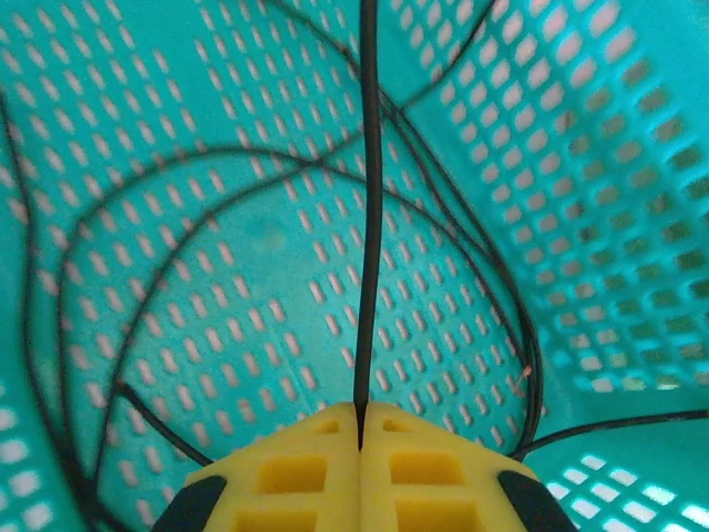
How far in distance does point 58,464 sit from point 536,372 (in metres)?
0.189

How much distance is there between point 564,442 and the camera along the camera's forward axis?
193 millimetres

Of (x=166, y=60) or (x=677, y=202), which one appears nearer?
(x=677, y=202)

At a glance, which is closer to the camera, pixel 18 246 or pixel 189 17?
pixel 18 246

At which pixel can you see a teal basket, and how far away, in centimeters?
(620, 166), 15.2 centimeters

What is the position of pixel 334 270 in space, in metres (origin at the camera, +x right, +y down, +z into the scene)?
(-0.009, 0.002, 0.187)

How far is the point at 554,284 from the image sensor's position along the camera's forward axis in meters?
0.191

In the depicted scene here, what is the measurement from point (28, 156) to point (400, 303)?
16.0 cm

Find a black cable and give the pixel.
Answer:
(368,222)

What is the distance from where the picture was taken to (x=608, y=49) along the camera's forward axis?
142mm

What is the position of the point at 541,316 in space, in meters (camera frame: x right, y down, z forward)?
(0.086, 0.024, 0.200)

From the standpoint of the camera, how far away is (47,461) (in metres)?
0.140

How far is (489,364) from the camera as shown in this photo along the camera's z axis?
0.196 m

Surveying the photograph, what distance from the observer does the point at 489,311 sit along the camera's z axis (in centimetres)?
20.1

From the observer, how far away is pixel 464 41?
18.5 cm

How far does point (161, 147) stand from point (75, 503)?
0.437 feet

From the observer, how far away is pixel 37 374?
5.83 inches

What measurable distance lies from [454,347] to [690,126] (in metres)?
0.116

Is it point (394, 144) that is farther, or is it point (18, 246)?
point (394, 144)
